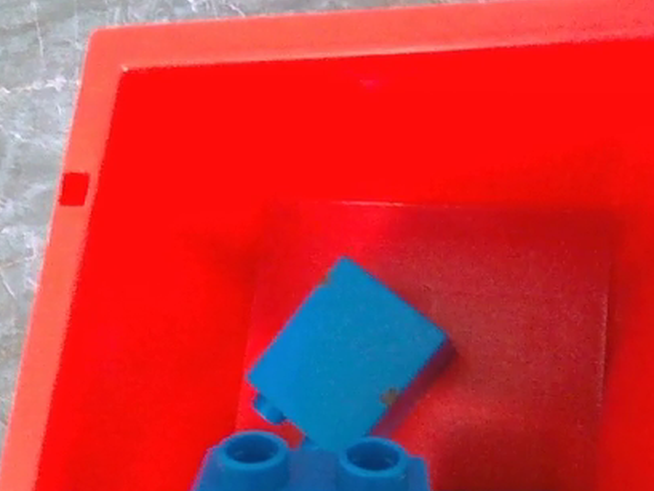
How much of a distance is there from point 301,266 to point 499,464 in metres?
0.077

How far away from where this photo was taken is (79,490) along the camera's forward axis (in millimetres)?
119

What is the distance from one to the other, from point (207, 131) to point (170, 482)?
85mm

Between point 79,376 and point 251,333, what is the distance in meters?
0.072

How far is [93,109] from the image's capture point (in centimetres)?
12.4

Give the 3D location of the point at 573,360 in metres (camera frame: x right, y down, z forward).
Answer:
(0.062, 0.029, 0.158)

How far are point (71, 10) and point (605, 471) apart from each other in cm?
24.0

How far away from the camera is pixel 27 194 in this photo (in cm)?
22.7

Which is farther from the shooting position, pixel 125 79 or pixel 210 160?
pixel 210 160

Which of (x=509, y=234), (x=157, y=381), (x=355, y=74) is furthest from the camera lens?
(x=509, y=234)

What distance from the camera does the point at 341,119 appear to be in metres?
0.133

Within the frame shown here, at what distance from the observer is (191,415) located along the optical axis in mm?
156

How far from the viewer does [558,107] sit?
11.7cm

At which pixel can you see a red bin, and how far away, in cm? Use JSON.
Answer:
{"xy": [175, 122], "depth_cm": 13.5}

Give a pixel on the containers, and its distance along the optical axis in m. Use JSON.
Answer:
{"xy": [71, 314], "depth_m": 0.116}

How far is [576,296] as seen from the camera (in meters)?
0.162

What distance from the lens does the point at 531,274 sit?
167mm

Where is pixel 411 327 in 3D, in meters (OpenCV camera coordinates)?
(0.019, 0.019, 0.141)
